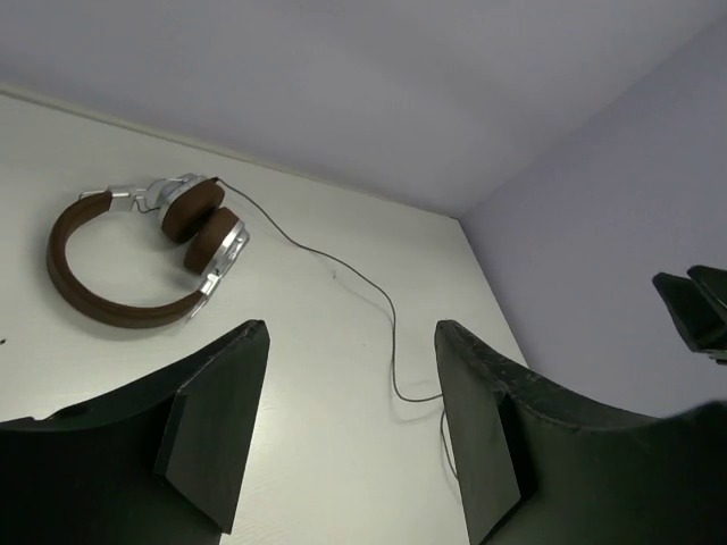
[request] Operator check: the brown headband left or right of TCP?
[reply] Left.
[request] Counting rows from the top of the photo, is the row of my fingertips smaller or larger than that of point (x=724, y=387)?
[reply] Smaller.
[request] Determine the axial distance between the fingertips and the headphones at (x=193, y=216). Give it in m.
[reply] ~0.265 metres.
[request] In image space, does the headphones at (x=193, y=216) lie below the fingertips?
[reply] No.
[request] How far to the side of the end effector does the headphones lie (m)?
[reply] 0.176 metres left.
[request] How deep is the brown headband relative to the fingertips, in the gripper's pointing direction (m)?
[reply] ~0.143 metres.
